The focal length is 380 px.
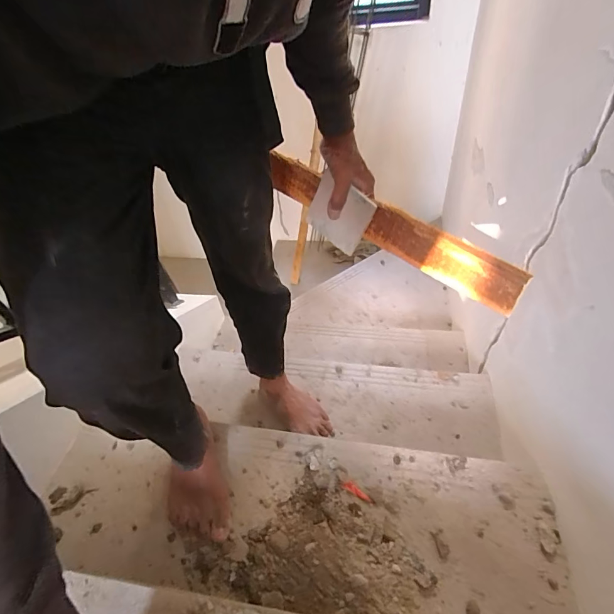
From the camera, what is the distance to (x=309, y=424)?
2.859ft

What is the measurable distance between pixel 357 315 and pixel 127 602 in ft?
4.137

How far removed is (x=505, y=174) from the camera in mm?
901

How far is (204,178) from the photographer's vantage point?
480 mm

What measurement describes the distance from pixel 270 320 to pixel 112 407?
0.473 metres

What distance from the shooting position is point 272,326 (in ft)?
2.566

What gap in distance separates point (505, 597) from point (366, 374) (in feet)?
1.700

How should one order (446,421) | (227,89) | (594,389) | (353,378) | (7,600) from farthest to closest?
1. (353,378)
2. (446,421)
3. (594,389)
4. (227,89)
5. (7,600)

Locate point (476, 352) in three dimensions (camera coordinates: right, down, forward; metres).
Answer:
(0.474, 0.127, 1.065)

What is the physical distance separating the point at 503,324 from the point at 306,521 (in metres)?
0.600

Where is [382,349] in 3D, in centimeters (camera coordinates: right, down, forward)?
(24.3, 13.6, 122.5)

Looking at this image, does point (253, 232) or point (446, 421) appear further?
point (446, 421)

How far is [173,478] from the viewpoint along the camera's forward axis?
2.136ft

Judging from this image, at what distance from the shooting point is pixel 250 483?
652mm

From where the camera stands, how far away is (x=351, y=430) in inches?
34.51

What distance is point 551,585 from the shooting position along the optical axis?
51.5 centimetres

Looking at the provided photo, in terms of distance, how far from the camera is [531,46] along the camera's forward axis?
0.775 meters

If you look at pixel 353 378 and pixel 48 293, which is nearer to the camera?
pixel 48 293

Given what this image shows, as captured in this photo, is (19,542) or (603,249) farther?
(603,249)

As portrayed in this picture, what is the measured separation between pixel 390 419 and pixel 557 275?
46.3cm

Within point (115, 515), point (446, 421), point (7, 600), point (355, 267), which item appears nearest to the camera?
point (7, 600)

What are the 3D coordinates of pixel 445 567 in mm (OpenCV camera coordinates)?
(196, 369, 540)

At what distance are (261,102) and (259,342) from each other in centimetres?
46.0
